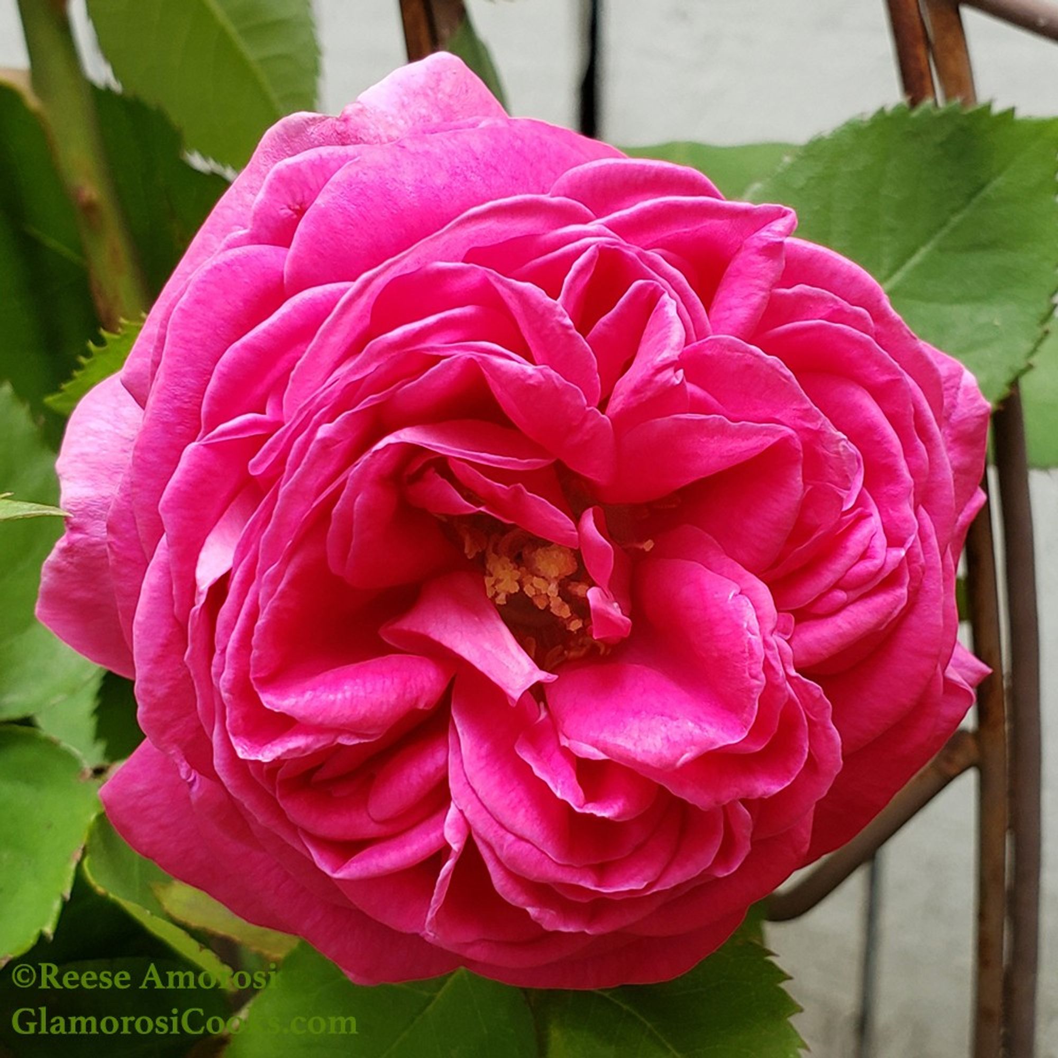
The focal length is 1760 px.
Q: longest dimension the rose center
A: 0.6 inches
